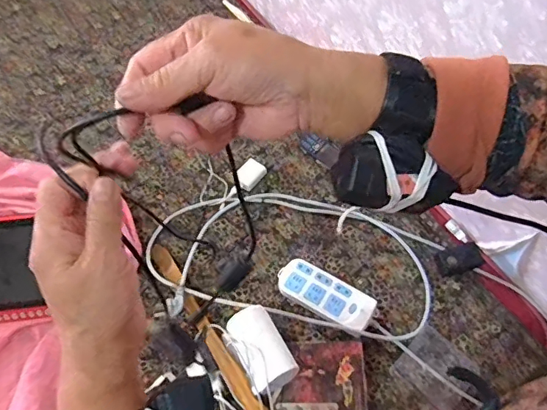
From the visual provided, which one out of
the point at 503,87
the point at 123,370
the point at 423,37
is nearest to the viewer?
the point at 503,87

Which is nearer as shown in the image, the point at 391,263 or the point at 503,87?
the point at 503,87

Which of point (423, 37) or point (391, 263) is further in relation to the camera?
point (391, 263)

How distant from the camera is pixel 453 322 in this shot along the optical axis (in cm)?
91.6

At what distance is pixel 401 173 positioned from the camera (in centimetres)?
29.9

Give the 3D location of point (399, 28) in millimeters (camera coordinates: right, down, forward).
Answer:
(227, -318, 880)

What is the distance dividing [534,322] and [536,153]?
29.57 inches

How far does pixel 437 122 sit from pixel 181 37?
0.163m

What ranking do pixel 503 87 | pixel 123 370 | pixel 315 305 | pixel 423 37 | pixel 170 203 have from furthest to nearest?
pixel 170 203 > pixel 315 305 > pixel 423 37 > pixel 123 370 > pixel 503 87

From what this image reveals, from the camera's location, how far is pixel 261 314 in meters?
0.863

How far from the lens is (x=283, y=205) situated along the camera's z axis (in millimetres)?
1051

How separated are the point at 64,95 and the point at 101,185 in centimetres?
101.4

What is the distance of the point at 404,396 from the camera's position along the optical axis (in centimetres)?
86.9

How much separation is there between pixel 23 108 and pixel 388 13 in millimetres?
872

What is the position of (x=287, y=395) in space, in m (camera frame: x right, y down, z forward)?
(0.025, 0.319, 0.857)

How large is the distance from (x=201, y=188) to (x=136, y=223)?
5.88 inches

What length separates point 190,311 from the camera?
3.059ft

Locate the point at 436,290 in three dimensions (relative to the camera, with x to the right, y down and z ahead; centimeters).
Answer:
(31.1, 16.3, 94.6)

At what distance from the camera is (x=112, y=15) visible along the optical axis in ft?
4.446

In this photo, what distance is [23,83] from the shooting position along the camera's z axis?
1257 mm

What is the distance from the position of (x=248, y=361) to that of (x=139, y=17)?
95.9 centimetres

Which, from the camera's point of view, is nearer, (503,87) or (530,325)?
(503,87)

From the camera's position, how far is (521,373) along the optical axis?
865 millimetres
